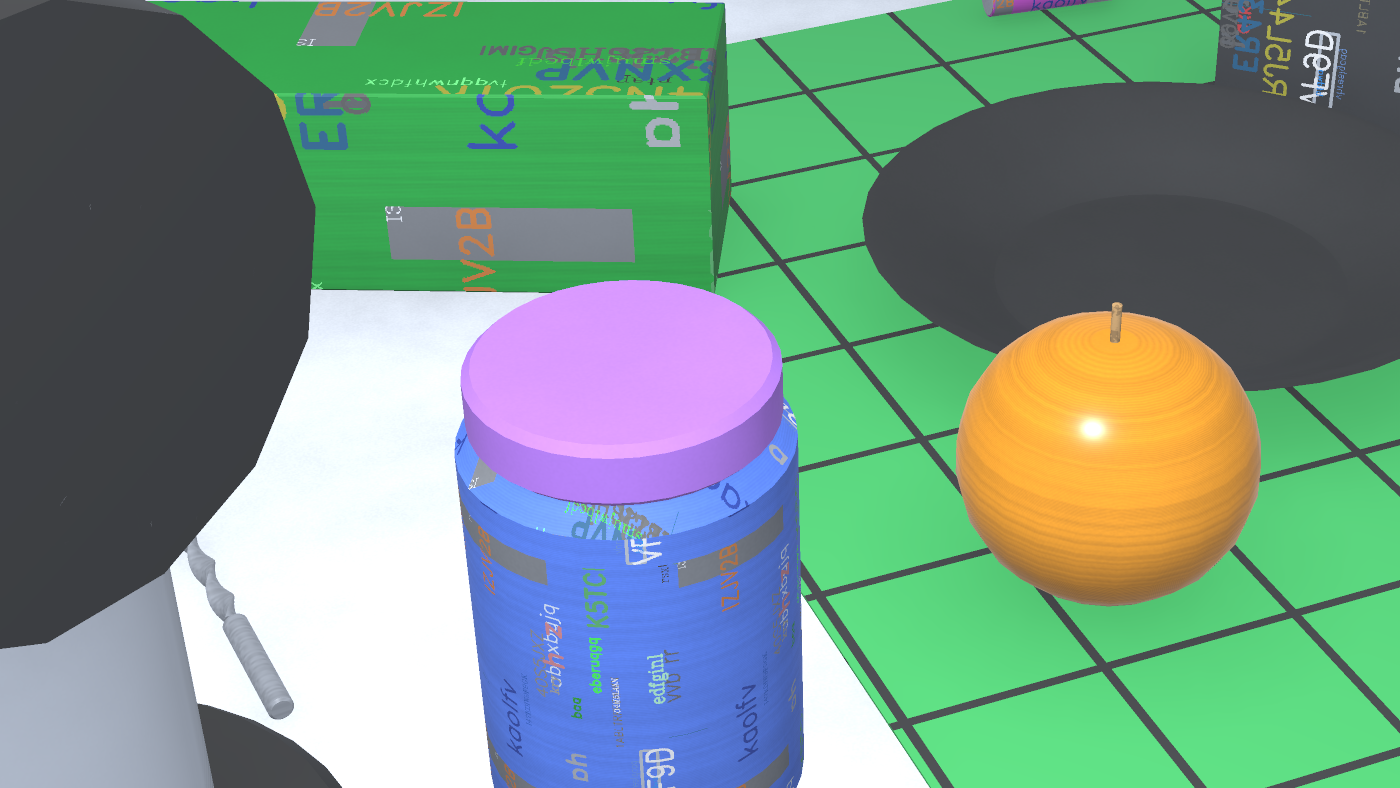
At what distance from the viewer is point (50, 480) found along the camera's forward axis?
15.10 inches

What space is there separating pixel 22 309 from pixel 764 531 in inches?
7.25

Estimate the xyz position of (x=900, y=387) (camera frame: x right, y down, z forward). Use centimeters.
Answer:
(5.9, -0.2, 70.5)

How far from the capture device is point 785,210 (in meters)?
0.795

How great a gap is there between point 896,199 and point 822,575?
16.6 cm

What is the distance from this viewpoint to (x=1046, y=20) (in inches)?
35.79

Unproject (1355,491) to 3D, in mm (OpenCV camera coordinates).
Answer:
(178, 26, 654)

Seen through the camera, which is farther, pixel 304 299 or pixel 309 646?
pixel 309 646

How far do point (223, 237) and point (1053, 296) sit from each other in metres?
0.390

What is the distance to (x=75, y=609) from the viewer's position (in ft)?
1.303

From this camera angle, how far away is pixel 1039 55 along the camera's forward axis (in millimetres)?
884

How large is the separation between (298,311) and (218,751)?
0.156m

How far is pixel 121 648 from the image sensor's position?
43.4cm

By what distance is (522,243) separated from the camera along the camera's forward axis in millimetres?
747

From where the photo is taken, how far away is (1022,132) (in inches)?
31.30

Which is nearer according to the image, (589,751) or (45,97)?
(45,97)

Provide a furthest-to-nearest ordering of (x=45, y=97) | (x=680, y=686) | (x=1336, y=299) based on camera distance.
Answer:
(x=1336, y=299)
(x=680, y=686)
(x=45, y=97)

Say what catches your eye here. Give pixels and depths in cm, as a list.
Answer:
- box (497,137): 72.7 cm
